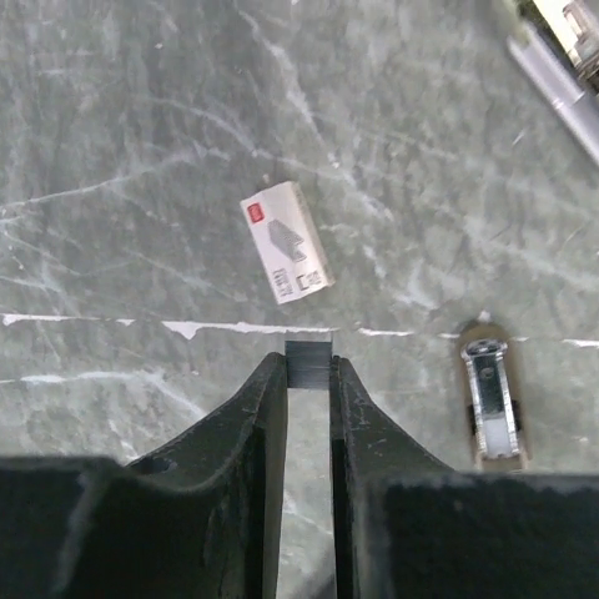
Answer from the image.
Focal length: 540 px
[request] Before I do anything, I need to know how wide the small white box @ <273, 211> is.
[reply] 3.0 centimeters
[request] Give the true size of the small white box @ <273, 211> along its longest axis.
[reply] 5.4 centimeters
